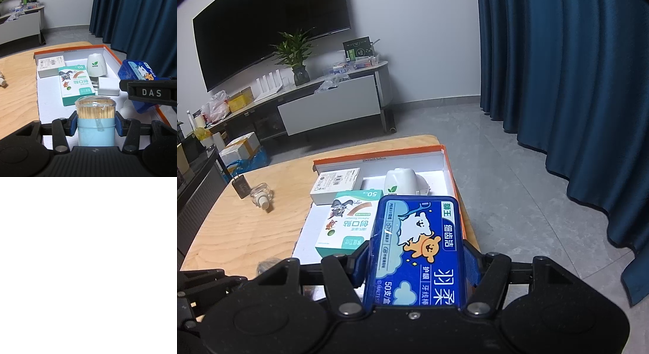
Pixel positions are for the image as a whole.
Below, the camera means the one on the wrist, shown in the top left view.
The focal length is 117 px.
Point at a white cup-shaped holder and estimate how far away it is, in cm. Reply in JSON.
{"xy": [97, 65], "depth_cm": 27.8}
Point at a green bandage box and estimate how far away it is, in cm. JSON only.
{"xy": [76, 84], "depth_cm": 24.3}
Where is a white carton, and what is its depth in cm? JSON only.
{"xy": [50, 67], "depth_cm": 28.3}
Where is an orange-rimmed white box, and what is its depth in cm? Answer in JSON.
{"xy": [113, 55], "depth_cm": 33.3}
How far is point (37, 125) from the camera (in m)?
0.083
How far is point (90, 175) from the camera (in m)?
0.040
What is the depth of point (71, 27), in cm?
161.1
